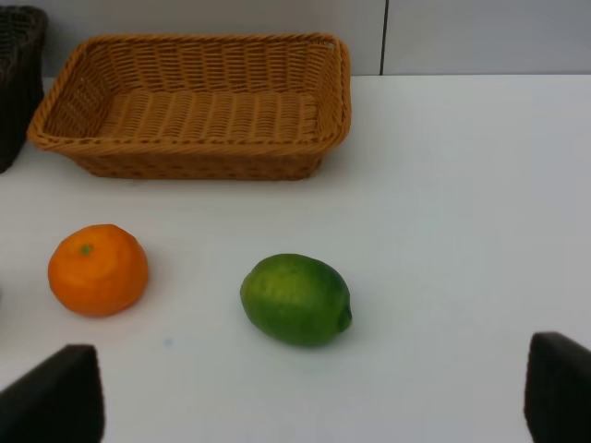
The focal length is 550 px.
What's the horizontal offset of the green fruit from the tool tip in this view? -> left by 0.002 metres
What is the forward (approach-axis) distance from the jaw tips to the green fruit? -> 0.238 metres
